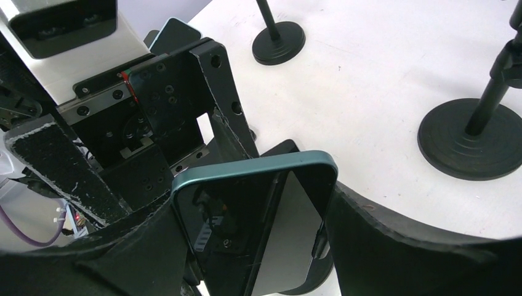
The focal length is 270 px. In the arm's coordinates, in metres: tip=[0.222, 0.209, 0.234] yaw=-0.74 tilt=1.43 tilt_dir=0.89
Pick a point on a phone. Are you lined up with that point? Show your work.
Phone: at (250, 203)
Spot straight below the gripper: (325, 252)
Gap right in the image ~ 0.007 m (as if seen from straight overhead; perspective puts the point's pixel left of the landing spot)
Gap up in the image ~ -0.023 m (as if seen from straight overhead; perspective puts the point's pixel above the landing spot)
Image right, in the arm's axes = (cos(yaw), sin(yaw)) = (cos(-0.74), sin(-0.74)) = (0.738, -0.674)
Image up, in the arm's axes = (-sin(yaw), cos(yaw)) = (0.674, 0.738)
Move = gap right * image right + gap up * image up = 0.007 * (0.738, -0.674) + (-0.023) * (0.674, 0.738) = (-0.010, -0.022) m
Goal = tip + move = (0.222, 0.209) + (-0.010, -0.022) = (0.212, 0.187) m
Length of the move = sqrt((-0.010)**2 + (-0.022)**2) = 0.024 m
Lined up (within 0.02 m)? 0.024 >= 0.02, so no
